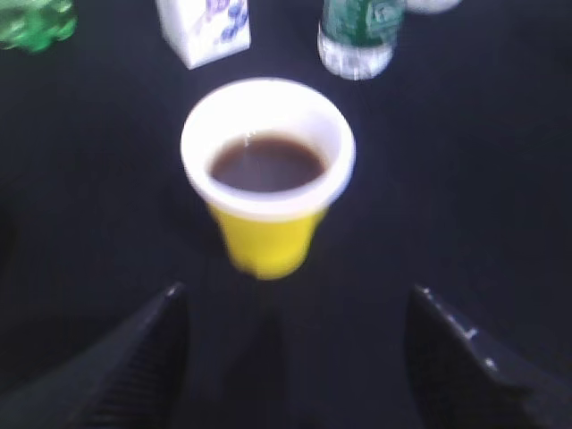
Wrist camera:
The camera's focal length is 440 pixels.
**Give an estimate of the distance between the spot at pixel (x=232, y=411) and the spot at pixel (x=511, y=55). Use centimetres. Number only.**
31.8

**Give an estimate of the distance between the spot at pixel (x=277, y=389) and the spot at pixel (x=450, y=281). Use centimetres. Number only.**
10.8

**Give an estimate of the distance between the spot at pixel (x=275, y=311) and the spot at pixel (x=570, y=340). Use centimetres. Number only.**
14.9

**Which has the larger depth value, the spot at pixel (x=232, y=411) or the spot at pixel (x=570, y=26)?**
spot at pixel (x=570, y=26)

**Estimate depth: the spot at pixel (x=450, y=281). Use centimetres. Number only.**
23.9

